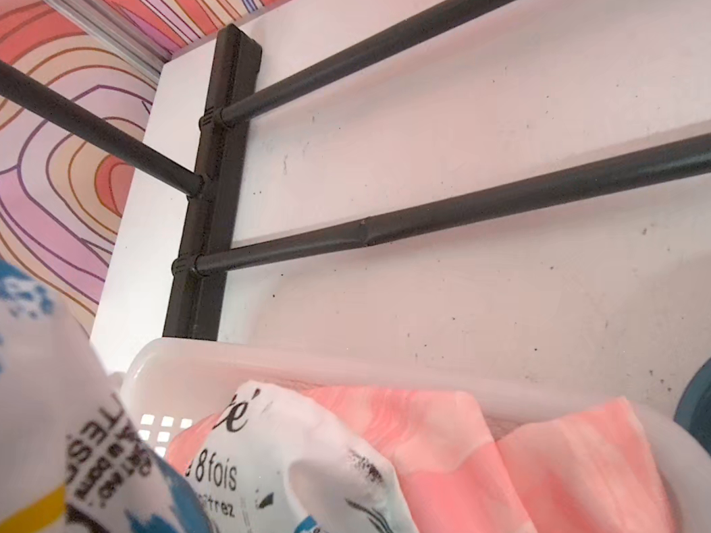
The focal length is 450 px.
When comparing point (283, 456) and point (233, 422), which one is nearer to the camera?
point (283, 456)

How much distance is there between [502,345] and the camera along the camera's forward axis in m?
0.278

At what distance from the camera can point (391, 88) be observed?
408 millimetres

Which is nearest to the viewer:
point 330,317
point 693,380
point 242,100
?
point 693,380

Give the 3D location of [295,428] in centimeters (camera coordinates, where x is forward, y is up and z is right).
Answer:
(17.1, -5.8, -2.2)

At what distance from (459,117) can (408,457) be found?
0.270 m

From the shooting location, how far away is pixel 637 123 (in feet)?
0.889

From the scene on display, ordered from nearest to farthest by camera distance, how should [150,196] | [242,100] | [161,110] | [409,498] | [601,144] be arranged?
[409,498] → [601,144] → [242,100] → [150,196] → [161,110]

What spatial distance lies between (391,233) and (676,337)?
18.9 cm

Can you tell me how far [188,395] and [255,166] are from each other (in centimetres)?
24.7

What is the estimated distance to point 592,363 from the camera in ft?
0.799

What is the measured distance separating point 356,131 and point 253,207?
133 mm

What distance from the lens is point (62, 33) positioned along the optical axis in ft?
2.179

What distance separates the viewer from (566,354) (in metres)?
0.254

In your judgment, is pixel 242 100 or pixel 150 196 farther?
pixel 150 196

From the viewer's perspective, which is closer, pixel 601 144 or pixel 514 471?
pixel 514 471

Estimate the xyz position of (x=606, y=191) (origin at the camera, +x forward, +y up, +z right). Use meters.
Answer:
(0.255, 0.040, 0.145)

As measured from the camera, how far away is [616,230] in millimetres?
259

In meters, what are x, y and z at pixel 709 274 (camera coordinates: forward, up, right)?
(0.224, -0.004, 0.185)

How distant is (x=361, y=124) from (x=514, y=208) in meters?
0.182

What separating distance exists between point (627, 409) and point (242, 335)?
13.75 inches

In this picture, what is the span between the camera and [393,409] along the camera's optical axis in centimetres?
17.5

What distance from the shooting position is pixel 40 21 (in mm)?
646
